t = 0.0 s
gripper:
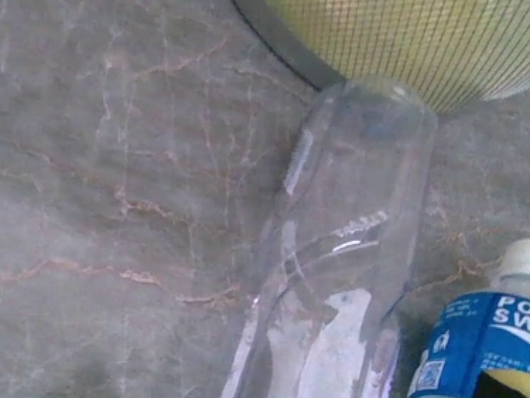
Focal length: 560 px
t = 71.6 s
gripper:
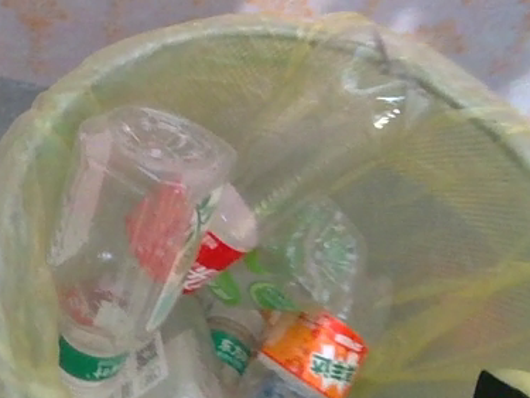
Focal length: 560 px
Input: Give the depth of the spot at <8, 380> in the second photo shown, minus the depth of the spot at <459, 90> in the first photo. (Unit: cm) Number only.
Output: -10.6
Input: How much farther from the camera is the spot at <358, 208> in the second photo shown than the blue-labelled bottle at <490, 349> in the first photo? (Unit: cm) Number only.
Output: 15.0
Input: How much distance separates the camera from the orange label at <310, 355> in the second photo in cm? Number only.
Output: 33.6
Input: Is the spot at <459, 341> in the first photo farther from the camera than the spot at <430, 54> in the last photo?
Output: no
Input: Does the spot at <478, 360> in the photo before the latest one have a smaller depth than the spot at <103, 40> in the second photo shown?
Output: yes
